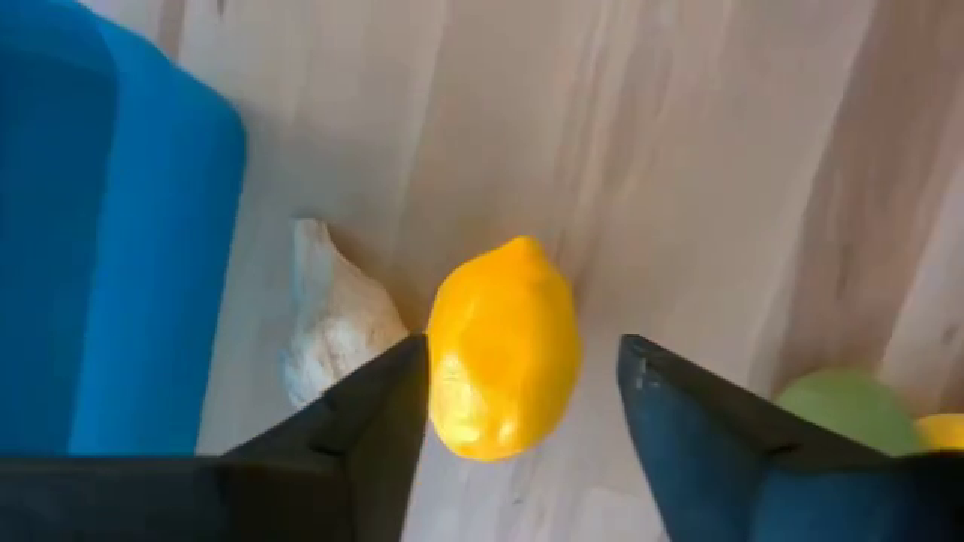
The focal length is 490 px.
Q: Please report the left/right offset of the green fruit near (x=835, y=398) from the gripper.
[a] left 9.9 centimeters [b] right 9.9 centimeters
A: [b]
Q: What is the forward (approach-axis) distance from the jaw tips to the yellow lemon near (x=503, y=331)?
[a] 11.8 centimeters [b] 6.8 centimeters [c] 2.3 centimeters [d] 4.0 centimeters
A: [c]
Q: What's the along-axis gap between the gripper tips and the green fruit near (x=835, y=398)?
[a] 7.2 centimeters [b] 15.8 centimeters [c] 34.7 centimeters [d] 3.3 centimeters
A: [d]
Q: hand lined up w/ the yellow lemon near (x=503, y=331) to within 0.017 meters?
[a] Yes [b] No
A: [a]
